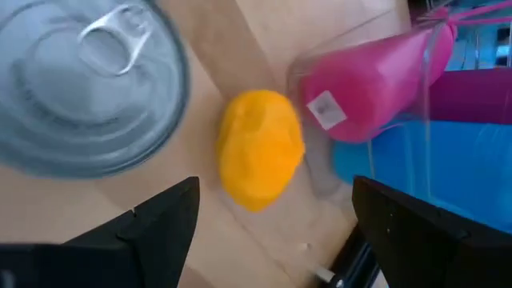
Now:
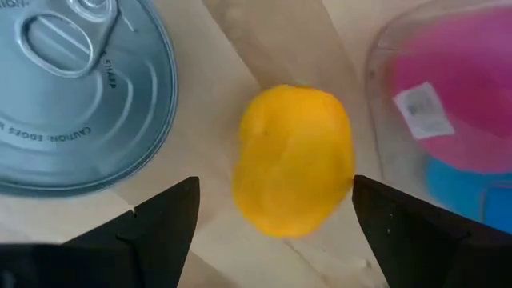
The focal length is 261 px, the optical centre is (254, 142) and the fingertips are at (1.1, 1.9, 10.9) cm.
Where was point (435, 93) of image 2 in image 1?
[332, 96]
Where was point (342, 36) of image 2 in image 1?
[271, 64]
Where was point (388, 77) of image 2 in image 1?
[301, 91]
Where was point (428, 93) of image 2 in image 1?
[328, 97]
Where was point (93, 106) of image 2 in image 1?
[127, 99]
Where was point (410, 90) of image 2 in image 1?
[316, 97]
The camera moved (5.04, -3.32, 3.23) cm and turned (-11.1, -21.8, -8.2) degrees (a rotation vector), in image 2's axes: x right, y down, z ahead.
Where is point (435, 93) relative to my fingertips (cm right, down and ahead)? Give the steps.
In image 1: (332, 96)
Lens distortion: small
Corrected for the turn = (332, 96) rotated by (11.1, 21.8, 8.2) degrees = (483, 47)
Shift in x = 483 - 435 = 48 px
Pixels from centre = 483 - 254 = 229 px
Depth = (focal length * move right - pixels from centre * move ahead) / shift = (261 * 5.04 - 229 * 3.23) / 48 = (1315.44 - 739.67) / 48 = 575.77 / 48 = 12.0 cm
Right of the camera = (x - centre x) * depth / focal length = (435 - 254) * 12.0 / 261 = 8.3 cm
Down from the camera = (y - centre y) * depth / focal length = (93 - 142) * 12.0 / 261 = -2.3 cm
Offset = (right, down, depth) - fingertips = (8.3, -2.3, 12.0) - (1.1, 1.9, 10.9) = (7.2, -4.2, 1.1) cm
Between the fingers? no
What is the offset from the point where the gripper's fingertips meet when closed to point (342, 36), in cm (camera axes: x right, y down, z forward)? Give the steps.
In image 1: (271, 64)
Lens distortion: small
Corrected for the turn = (271, 64) rotated by (11.1, 21.8, 8.2) degrees = (404, 3)
Shift in x = 404 - 342 = 62 px
Pixels from centre = 404 - 254 = 150 px
Depth = (focal length * move right - pixels from centre * move ahead) / shift = (261 * 5.04 - 150 * 3.23) / 62 = (1315.44 - 484.5) / 62 = 830.94 / 62 = 13.4 cm
Right of the camera = (x - centre x) * depth / focal length = (342 - 254) * 13.4 / 261 = 4.5 cm
Down from the camera = (y - centre y) * depth / focal length = (36 - 142) * 13.4 / 261 = -5.4 cm
Offset = (right, down, depth) - fingertips = (4.5, -5.4, 13.4) - (1.1, 1.9, 10.9) = (3.4, -7.3, 2.5) cm
Between the fingers? no
